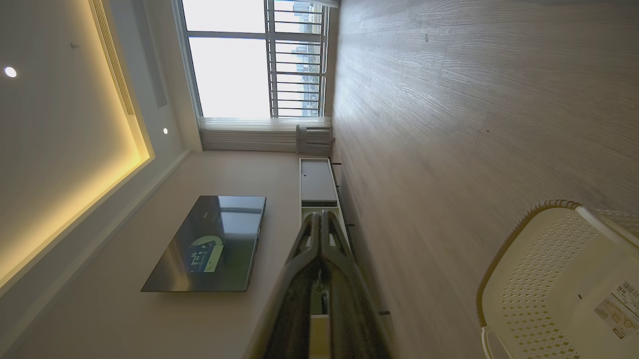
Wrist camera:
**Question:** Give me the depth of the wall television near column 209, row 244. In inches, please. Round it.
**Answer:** Roughly 83 inches

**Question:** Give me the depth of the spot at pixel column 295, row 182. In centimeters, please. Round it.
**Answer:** Roughly 311 centimeters

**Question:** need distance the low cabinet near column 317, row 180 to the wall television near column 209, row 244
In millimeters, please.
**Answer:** Roughly 1124 millimeters

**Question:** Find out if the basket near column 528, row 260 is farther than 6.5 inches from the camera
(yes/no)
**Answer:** Yes

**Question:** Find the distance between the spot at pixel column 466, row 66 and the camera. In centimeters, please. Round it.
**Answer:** Roughly 74 centimeters

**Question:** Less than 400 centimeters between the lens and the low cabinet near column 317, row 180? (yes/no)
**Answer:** Yes

